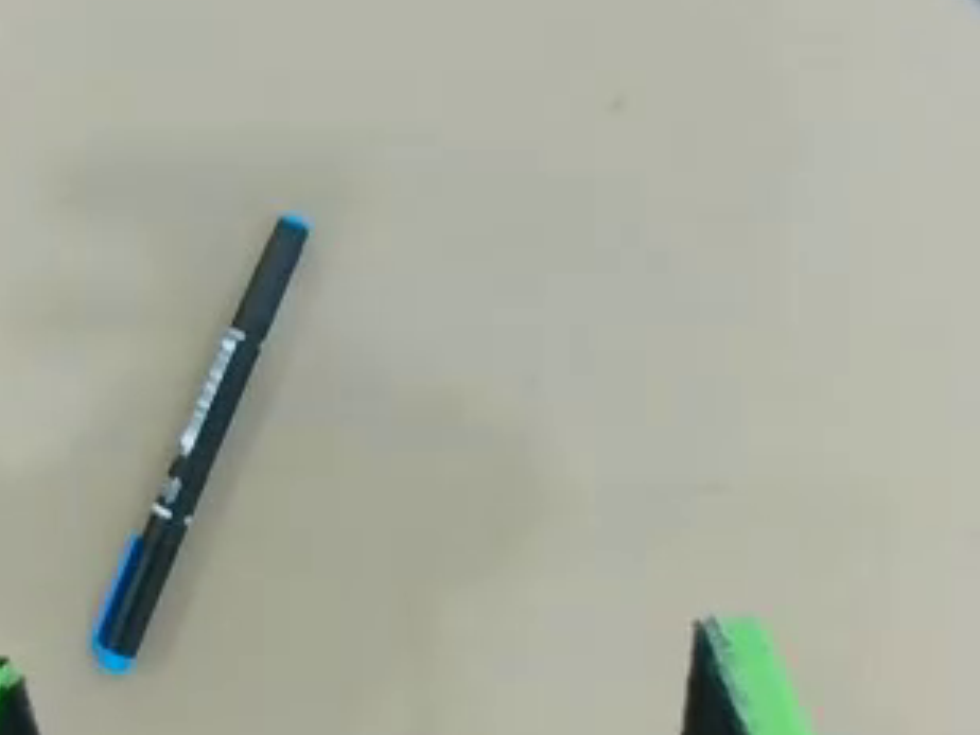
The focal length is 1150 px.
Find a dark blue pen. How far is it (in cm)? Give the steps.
Location: (144, 564)
Endpoints: (104, 667), (290, 214)
Span in pixels = √((290 − 104)² + (667 − 214)²) = 490 px
Real span ≈ 13.1 cm
Distance from the camera = focal length × real span ÷ span in pixels = 1150 × 13.1 ÷ 490 = 30.7 cm
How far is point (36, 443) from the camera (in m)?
0.303
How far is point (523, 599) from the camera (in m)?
0.327
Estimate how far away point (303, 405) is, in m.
0.314
